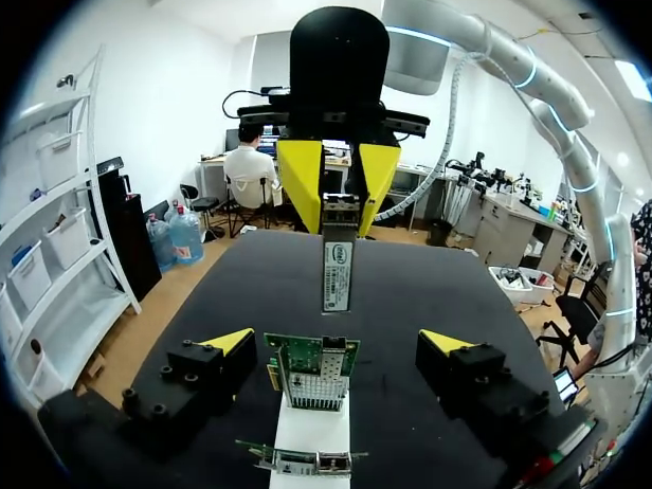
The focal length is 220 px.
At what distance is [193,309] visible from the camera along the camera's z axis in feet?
1.08

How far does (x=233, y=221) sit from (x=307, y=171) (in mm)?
2585

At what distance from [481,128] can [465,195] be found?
3.888ft

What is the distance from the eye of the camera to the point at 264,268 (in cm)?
45.6

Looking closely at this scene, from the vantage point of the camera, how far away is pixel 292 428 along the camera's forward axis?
0.577 feet

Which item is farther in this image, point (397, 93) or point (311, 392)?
point (397, 93)

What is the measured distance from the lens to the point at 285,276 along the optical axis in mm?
436

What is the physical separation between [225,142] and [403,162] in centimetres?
246.5

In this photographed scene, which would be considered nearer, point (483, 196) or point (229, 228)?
point (483, 196)

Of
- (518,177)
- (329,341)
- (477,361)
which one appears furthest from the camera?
(518,177)

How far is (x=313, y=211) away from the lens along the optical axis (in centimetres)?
10.8

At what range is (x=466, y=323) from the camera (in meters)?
0.33

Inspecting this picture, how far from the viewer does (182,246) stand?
5.213ft

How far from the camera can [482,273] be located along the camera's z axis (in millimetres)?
482

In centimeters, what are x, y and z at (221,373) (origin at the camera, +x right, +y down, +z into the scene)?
(-4.0, 4.8, 6.7)

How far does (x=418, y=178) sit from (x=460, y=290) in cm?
225.7

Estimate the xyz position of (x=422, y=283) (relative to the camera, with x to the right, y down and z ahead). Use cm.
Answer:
(20.7, 8.2, 44.1)

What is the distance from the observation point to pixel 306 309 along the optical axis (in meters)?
0.36

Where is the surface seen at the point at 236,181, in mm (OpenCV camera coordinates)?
(-808, -570, 1843)

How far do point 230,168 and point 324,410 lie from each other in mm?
2017

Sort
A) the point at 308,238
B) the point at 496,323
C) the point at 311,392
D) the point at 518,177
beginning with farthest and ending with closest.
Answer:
the point at 518,177, the point at 308,238, the point at 496,323, the point at 311,392

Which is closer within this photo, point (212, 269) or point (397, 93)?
point (212, 269)

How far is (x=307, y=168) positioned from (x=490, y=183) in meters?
2.15
